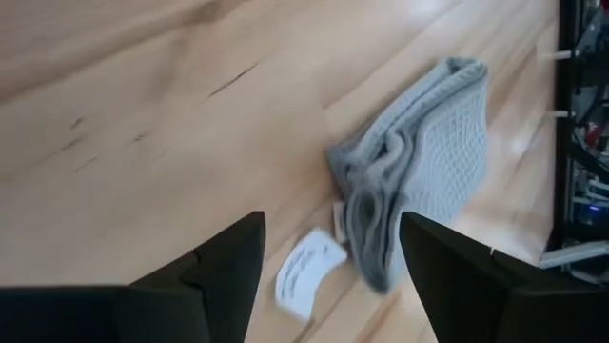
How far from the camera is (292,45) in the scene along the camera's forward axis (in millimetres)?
150

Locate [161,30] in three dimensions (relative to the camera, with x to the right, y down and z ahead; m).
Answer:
(-0.053, -0.052, 0.111)

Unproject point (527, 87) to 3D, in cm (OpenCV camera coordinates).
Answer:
(29.8, -11.8, 41.2)

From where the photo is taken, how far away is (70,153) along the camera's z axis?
0.324ft

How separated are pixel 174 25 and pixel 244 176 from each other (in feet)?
0.22

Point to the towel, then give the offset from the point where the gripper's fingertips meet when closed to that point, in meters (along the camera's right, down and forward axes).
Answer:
(418, 171), offset (0.062, -0.021, 0.089)

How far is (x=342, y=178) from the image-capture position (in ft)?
0.59

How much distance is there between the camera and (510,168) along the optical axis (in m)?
0.41

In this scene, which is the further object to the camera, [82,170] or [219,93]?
[219,93]

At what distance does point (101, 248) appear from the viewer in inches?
4.26

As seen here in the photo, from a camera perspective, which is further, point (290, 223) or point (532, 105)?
point (532, 105)

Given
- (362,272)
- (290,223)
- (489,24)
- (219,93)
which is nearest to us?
(219,93)

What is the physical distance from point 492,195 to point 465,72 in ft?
0.72

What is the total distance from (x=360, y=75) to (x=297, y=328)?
0.15 metres

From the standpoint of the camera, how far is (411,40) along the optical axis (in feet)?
0.71

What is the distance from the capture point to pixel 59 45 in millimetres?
93

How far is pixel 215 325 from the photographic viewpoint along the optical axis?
0.07 meters

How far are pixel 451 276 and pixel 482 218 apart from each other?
345mm
